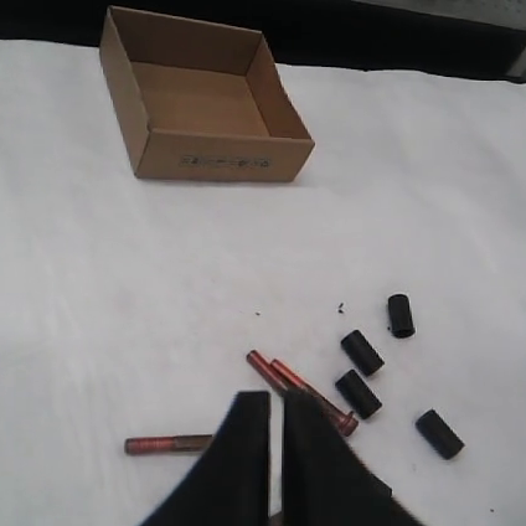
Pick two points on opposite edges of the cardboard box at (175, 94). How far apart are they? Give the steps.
Real size: about 15.7 cm
Edges: (110, 92), (290, 99)
Size in pixels = sqrt((290 - 110)^2 + (99 - 92)^2) = 180 px
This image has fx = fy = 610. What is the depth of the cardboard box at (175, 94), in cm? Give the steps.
Distance = focal length * real size / size in pixels = 610 * 15.7 / 180 = 53.2 cm
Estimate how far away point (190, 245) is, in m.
0.466
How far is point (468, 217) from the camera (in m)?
0.627
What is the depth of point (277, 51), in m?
0.702
